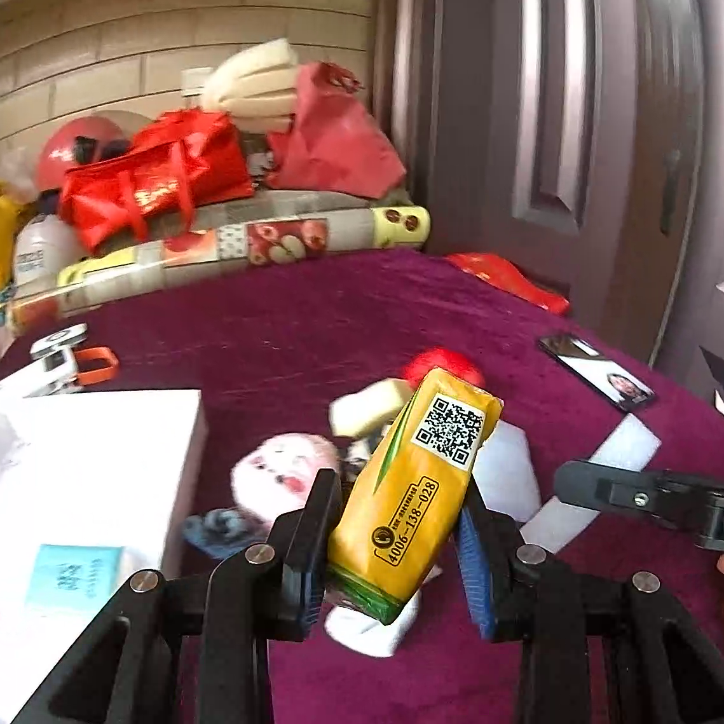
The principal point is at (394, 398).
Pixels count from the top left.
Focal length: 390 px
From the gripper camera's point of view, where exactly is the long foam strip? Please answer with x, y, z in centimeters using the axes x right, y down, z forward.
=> (9.9, 2.4, 14.0)
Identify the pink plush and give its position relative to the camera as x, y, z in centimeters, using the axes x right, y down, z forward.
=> (-6.6, 5.2, 23.4)
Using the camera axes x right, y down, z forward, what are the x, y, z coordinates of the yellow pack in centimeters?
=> (0.6, 2.8, 9.6)
